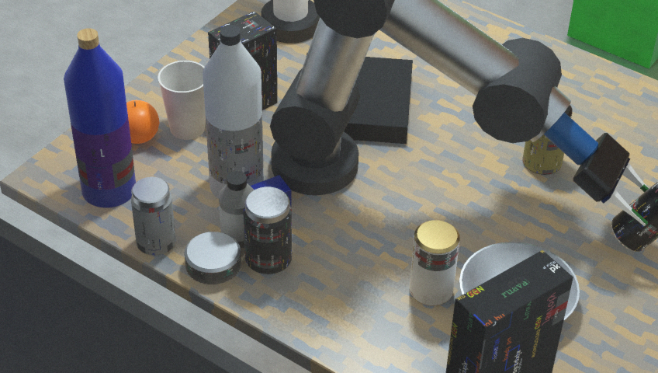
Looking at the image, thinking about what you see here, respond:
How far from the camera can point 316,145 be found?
2.009 meters

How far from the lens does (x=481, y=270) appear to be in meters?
1.946

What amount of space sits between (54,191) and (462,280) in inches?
26.60

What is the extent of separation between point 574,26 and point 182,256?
176.8cm

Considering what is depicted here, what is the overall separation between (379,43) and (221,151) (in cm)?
50.7

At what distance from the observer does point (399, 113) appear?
2171mm

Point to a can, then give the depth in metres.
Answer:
[434, 263], 1.843 metres

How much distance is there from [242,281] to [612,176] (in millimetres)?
577

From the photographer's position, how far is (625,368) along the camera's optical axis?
1.833 m

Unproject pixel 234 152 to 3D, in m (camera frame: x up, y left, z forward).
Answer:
(0.052, 0.146, 1.985)

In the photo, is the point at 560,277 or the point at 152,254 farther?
the point at 152,254

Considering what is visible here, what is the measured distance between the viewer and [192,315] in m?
2.720

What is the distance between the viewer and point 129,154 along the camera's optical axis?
201.4 centimetres

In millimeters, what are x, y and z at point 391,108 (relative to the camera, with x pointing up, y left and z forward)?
(133, -106, 2180)

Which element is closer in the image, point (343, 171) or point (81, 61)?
point (81, 61)

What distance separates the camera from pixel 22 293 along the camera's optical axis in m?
1.525

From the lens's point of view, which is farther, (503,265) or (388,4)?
(503,265)

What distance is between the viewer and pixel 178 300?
2750 mm
